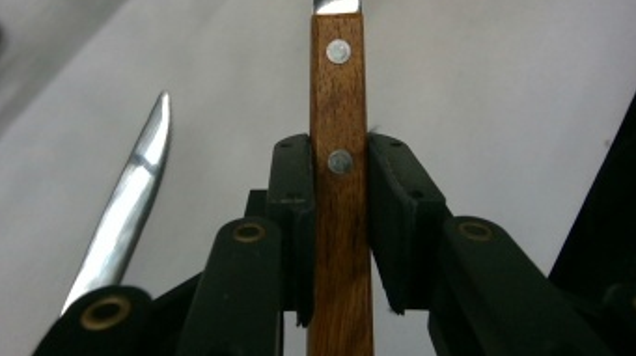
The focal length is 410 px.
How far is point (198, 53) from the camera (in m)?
0.17
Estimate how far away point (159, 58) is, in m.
0.17
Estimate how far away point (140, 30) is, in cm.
17.4
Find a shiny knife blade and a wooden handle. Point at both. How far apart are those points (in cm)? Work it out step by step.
Shiny knife blade: at (127, 196), depth ≈ 15.8 cm
Wooden handle: at (338, 92), depth ≈ 8.5 cm
Difference across the image ≈ 8.3 cm
Depth difference = 15.8 - 8.5 = 7.3 cm
Distance = √(difference across the image² + depth difference²) = √(8.3² + 7.3²) = 11.1 cm
